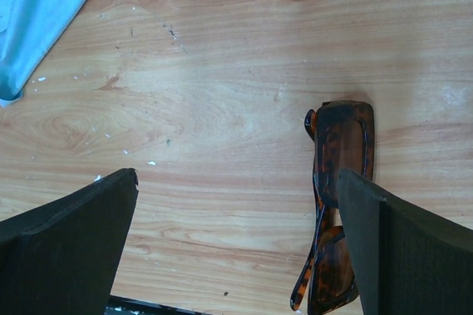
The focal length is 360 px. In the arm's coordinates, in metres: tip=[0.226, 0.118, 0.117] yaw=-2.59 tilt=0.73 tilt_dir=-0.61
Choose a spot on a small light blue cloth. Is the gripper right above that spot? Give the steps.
Small light blue cloth: at (26, 5)
Spot straight below the gripper: (292, 129)
Error right in the picture: about -0.213 m
Error up in the picture: about 0.089 m
Picture right, in the arm's axes = (cos(yaw), sin(yaw)) = (cos(-2.59), sin(-2.59)) = (-0.852, -0.524)
Picture up, in the arm's axes = (-sin(yaw), cos(yaw)) = (0.524, -0.852)
Move = error right * picture right + error up * picture up = -0.213 * (-0.852, -0.524) + 0.089 * (0.524, -0.852) = (0.228, 0.036) m
New position = tip + move = (0.226, 0.118) + (0.228, 0.036) = (0.454, 0.154) m
Length of the move = sqrt(0.228^2 + 0.036^2) = 0.231 m
Lined up (within 0.02 m)? 0.231 >= 0.02, so no
